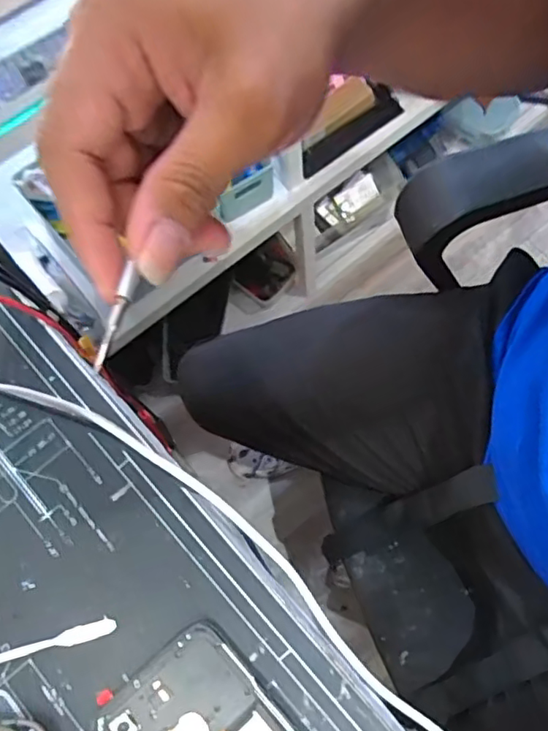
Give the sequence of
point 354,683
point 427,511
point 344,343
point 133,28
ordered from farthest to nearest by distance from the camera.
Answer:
point 344,343 > point 427,511 > point 354,683 > point 133,28

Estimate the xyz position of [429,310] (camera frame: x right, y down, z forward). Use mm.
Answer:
(144, -43, 530)

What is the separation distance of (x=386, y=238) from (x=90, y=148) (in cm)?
110.1

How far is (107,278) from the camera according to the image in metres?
0.21

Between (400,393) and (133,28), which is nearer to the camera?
(133,28)

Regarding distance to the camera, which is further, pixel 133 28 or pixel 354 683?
pixel 354 683

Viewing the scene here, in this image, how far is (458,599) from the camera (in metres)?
0.52

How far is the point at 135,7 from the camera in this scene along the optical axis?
0.20m

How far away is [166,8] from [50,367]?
19.3 centimetres

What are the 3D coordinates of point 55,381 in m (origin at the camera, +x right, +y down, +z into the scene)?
(-0.117, 0.014, 0.332)

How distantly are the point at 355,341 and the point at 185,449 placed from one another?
64.7 cm

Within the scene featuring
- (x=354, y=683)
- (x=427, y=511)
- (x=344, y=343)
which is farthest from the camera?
(x=344, y=343)

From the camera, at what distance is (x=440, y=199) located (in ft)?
1.63

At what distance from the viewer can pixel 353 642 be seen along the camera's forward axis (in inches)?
36.42

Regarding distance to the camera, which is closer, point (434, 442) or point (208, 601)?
point (208, 601)

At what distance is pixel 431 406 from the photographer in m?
0.49

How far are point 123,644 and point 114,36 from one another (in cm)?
24.4

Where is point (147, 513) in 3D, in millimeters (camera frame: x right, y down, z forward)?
(-64, 80, 295)

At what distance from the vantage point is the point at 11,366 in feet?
1.10

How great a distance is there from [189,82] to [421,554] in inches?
18.18

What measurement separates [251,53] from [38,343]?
19.8 cm

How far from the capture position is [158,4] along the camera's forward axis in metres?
0.21

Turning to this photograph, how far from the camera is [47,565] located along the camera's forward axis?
28.9 centimetres
